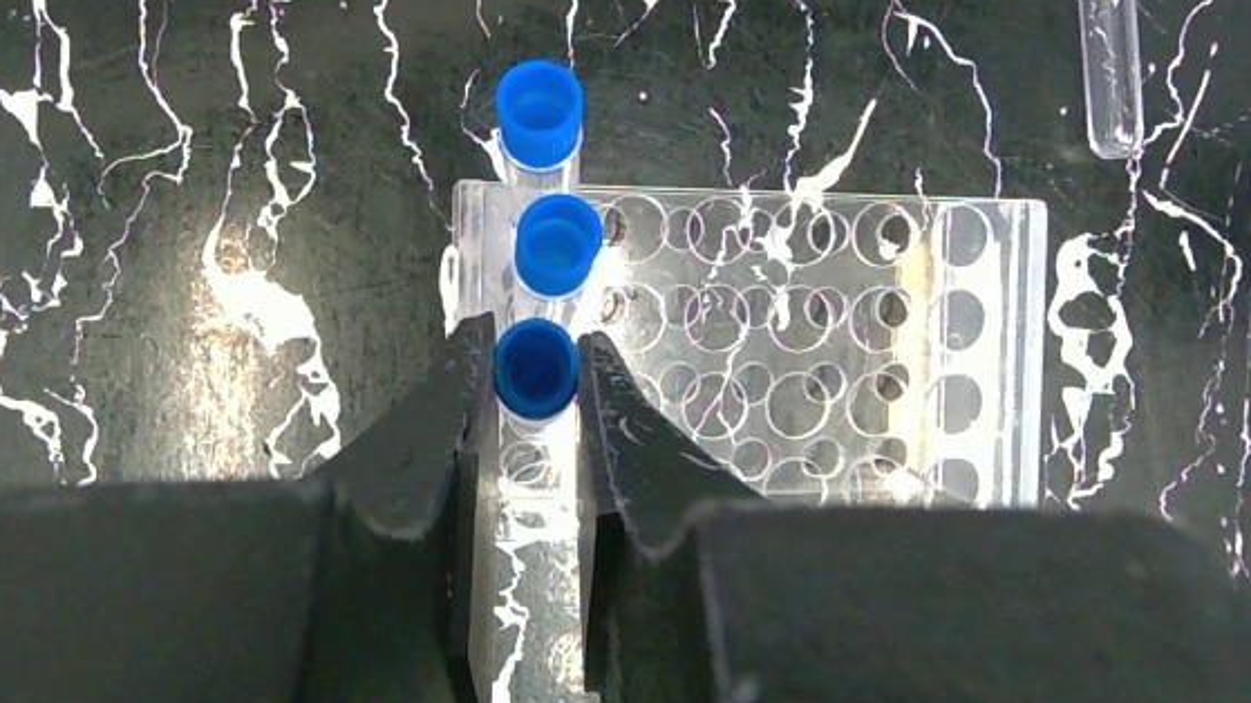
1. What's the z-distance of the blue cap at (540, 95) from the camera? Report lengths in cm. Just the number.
13.0
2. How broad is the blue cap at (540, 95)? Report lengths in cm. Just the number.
1.3
